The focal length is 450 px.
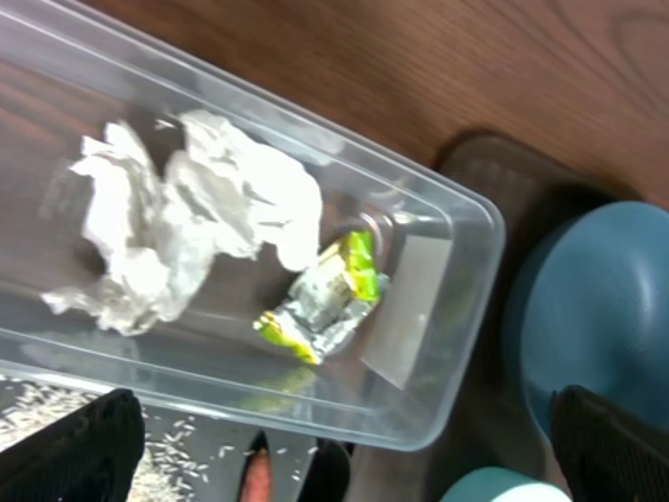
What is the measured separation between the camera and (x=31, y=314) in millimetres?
245

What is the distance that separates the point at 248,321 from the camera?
284mm

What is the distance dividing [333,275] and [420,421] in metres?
0.106

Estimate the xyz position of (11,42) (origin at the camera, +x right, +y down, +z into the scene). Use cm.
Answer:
(-16.6, -10.7, 23.4)

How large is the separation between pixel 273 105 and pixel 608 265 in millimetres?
327

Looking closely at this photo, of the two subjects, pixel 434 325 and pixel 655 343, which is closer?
pixel 434 325

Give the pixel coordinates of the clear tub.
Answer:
(436, 229)

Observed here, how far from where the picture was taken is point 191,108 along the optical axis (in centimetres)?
21.5

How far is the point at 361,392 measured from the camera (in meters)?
0.306

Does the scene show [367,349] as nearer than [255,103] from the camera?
No

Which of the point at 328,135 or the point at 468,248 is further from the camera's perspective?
the point at 468,248

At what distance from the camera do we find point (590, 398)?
8.1 centimetres

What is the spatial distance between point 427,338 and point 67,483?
203 mm

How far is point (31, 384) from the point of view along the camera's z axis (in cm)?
24.5

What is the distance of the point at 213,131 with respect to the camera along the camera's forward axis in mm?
210

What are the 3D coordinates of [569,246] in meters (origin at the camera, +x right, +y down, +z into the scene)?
(0.189, -0.004, 0.359)

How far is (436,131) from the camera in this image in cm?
32.4

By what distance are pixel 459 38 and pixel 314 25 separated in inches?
4.34
